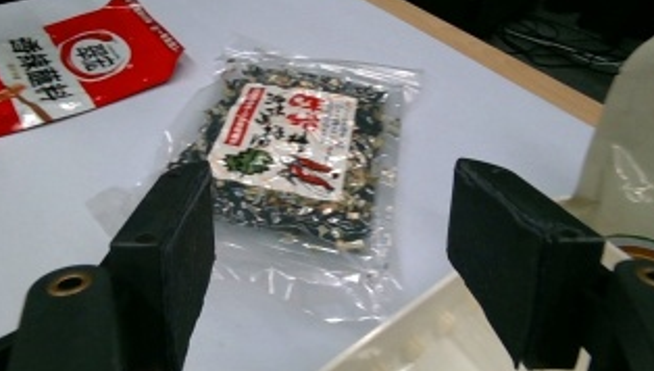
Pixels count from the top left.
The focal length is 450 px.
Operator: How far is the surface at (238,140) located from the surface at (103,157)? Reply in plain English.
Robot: Best guess: 4.2 inches.
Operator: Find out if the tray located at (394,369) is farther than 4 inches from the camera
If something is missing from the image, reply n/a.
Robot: Yep.
